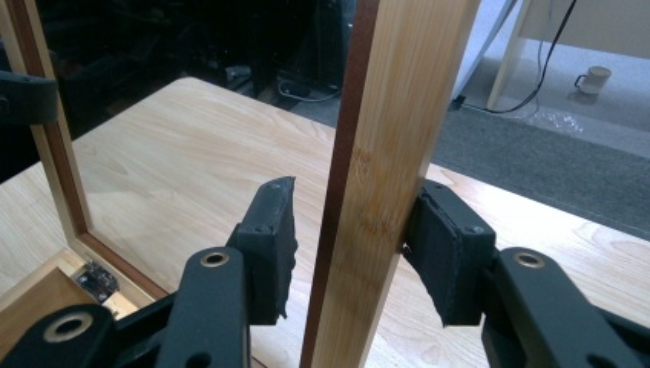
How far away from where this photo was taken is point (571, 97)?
1511mm

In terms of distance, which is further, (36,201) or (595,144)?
(595,144)

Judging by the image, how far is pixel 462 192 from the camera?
0.35 m

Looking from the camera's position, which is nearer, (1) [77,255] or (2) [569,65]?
(1) [77,255]

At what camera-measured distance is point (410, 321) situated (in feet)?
0.86

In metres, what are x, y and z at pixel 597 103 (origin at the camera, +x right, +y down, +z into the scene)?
(1.214, -0.357, 1.471)

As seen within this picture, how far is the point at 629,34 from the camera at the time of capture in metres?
1.07

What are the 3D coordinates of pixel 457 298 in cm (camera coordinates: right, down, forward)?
(3.0, 2.6, 7.5)

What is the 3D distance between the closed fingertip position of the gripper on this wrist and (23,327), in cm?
26.2

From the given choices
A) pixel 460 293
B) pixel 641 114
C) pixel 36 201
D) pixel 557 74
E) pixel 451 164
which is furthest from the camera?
pixel 557 74

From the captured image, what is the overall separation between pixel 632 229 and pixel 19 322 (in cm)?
144.0

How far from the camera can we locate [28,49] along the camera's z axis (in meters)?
0.18

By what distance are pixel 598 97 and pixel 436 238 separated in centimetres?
191.1

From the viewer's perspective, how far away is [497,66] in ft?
5.60

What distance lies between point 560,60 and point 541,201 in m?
1.03

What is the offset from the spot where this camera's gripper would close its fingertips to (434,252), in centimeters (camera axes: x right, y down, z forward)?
(1.8, 1.0, -3.2)

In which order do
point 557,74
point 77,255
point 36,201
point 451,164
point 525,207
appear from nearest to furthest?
point 77,255 < point 525,207 < point 36,201 < point 451,164 < point 557,74

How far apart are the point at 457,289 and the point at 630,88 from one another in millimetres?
2060

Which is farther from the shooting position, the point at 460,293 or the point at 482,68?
the point at 482,68

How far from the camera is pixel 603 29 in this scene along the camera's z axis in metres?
1.09

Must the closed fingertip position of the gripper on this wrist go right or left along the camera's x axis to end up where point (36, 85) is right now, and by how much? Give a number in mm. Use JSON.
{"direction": "left", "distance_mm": 150}

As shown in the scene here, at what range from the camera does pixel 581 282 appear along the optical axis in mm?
273

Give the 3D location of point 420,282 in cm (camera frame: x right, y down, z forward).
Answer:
(8.2, 8.4, 28.3)

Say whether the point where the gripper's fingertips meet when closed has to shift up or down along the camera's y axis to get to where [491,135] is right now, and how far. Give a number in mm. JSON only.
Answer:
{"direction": "up", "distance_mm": 207}

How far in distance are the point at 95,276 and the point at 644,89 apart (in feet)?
6.98

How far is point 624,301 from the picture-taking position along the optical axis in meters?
0.26
